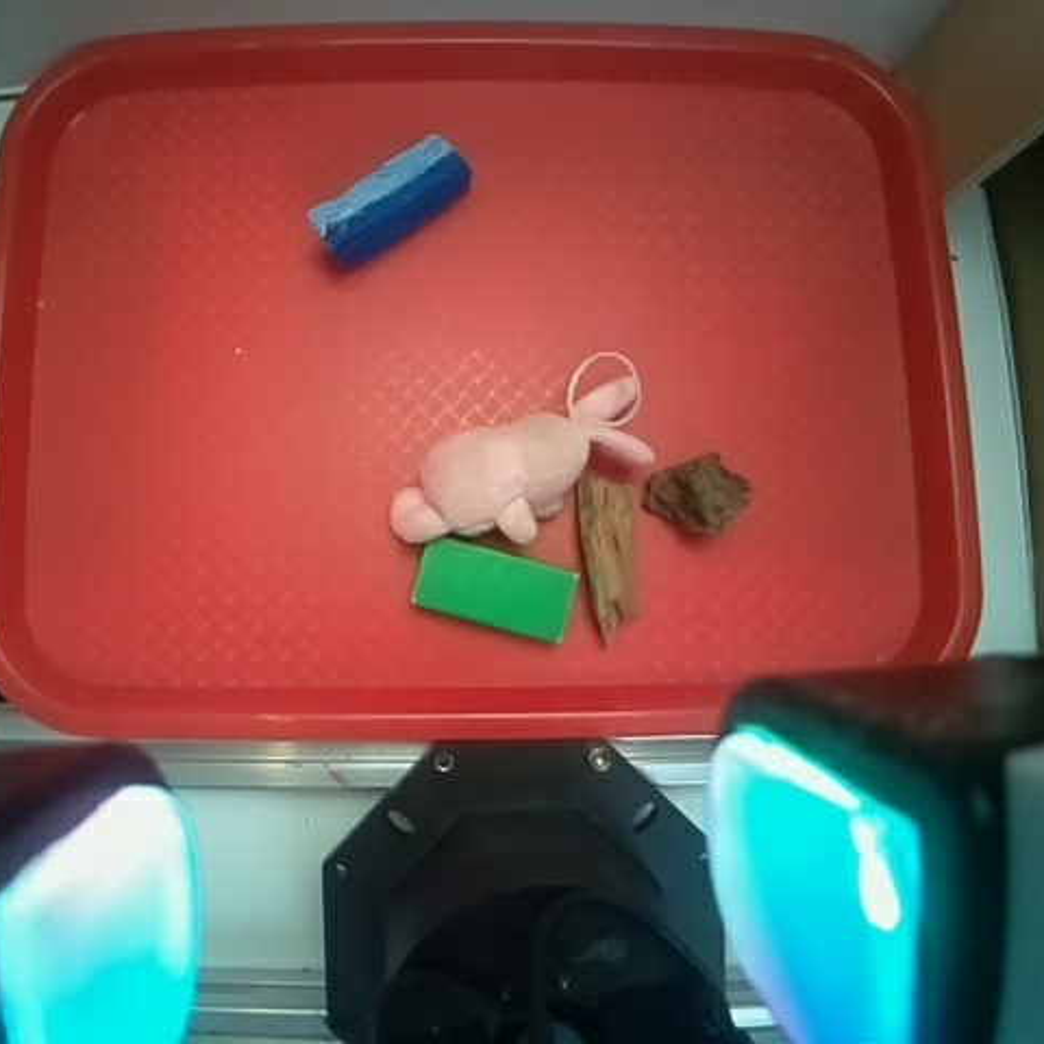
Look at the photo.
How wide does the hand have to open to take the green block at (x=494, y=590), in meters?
0.031 m.
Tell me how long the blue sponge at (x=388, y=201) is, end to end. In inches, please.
2.7 in.
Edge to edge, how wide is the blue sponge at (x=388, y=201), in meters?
0.029 m.
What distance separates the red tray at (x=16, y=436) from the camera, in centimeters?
30.0 cm.
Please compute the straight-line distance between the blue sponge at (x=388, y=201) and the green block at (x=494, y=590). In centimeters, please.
16.7 cm.
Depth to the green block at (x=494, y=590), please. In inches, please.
11.5 in.
